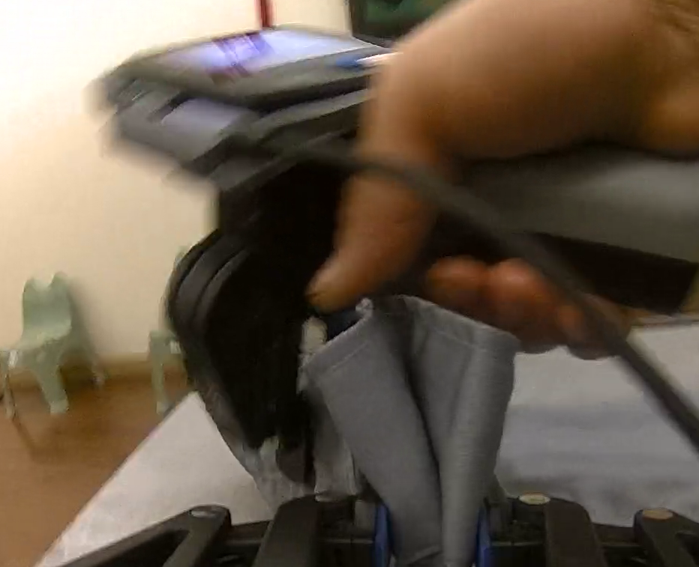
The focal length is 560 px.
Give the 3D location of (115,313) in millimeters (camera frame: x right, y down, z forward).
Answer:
(-983, 103, 2190)

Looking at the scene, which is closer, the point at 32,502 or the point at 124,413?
the point at 32,502

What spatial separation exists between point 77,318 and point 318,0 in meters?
1.56

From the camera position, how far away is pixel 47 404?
2.05 m

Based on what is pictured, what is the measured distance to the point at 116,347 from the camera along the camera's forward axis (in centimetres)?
223.1

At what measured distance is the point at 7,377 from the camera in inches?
78.50

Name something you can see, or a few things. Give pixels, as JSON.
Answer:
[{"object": "grey garment", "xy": [420, 408]}]

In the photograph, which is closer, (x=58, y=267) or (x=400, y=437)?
(x=400, y=437)

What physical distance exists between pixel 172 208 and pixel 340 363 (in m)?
2.05

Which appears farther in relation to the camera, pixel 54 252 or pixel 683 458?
pixel 54 252

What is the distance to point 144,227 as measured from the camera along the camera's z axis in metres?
2.07

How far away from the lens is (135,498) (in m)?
0.39

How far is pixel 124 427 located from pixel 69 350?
65.7 centimetres

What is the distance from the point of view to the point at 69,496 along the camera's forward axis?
134.8cm

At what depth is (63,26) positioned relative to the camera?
1923 mm

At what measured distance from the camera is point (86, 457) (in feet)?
5.15

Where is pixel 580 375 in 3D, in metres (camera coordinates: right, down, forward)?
(0.208, 0.082, 0.470)

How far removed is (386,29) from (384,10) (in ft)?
0.22
